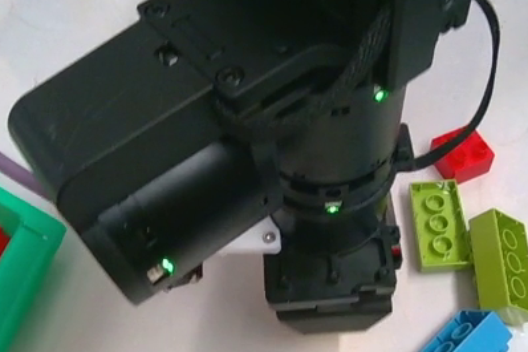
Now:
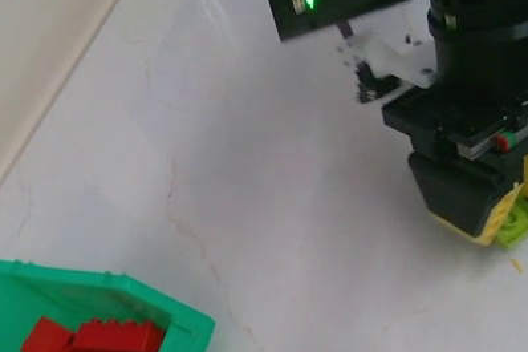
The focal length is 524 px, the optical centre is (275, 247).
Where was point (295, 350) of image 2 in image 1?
hidden
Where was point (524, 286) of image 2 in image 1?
hidden
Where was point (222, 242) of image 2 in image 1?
hidden
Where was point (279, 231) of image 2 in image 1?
hidden
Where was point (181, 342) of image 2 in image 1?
[28, 242]
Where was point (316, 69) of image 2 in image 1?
hidden
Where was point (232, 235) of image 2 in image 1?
hidden
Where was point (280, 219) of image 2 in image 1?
hidden
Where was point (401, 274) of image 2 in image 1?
hidden
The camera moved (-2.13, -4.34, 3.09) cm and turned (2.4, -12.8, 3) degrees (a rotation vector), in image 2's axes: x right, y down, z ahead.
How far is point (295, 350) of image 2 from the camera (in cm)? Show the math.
Same point in image 1: hidden, so can't triangulate
Estimated depth ≈ 35.4 cm
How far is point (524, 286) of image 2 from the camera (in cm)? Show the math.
Same point in image 1: hidden, so can't triangulate
Estimated depth ≈ 32.1 cm
